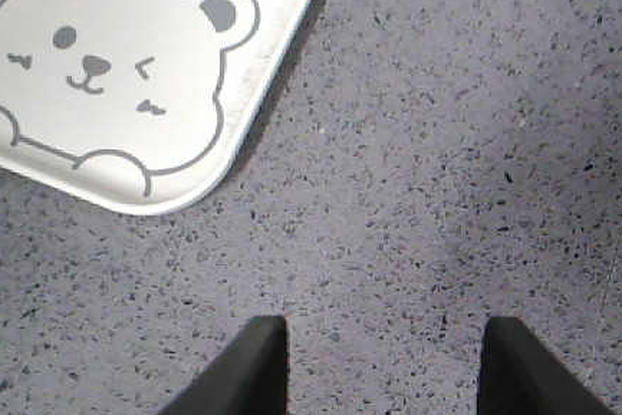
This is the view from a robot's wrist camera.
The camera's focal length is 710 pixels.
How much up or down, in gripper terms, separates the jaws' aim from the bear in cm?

1.7cm up

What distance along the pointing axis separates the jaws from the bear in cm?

19.0cm

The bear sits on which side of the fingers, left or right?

left

